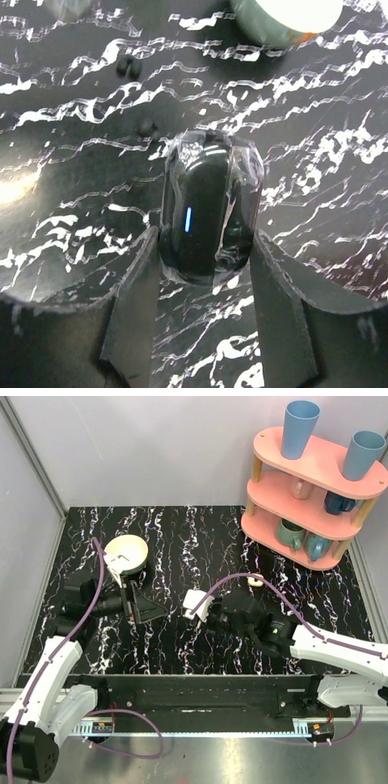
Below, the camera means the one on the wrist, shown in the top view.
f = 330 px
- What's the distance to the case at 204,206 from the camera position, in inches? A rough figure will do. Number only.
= 5
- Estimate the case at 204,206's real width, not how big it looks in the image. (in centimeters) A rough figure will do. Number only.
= 4
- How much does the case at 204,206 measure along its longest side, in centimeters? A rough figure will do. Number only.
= 6
